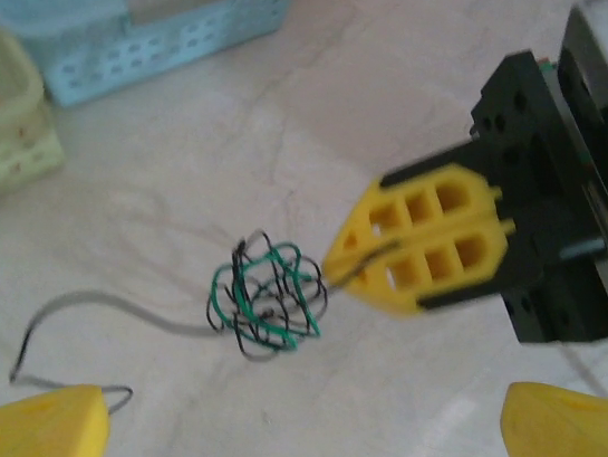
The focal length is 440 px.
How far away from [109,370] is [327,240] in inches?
6.56

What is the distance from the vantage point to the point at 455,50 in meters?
0.417

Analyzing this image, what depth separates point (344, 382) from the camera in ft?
0.950

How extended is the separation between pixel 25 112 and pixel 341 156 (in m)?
0.214

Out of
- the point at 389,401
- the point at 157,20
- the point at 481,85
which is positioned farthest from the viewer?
the point at 481,85

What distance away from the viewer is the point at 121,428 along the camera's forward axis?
0.827ft

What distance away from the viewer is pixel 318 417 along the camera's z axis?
0.913 feet

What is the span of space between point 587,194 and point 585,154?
1.3 cm

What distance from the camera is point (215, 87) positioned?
34.4 cm

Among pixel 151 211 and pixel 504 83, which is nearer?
pixel 504 83

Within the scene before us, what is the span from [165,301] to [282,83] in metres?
0.196

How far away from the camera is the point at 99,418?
0.090 m

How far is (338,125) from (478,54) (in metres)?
0.173

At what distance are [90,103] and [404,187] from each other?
0.860 feet

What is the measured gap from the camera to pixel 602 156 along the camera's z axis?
10.9 centimetres

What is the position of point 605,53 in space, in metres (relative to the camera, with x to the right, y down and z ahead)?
(0.059, -0.034, 0.086)

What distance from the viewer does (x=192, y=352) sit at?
0.275 meters

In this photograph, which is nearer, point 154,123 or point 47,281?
point 47,281

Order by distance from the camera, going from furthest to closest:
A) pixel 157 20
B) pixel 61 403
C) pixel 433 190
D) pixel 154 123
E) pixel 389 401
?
pixel 154 123
pixel 389 401
pixel 157 20
pixel 433 190
pixel 61 403

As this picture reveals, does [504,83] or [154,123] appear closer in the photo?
[504,83]

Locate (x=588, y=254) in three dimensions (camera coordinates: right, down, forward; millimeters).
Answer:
(89, 8, 136)

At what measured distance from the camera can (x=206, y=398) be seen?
0.879 ft

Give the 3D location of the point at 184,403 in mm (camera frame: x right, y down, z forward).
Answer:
(-73, 107, 264)
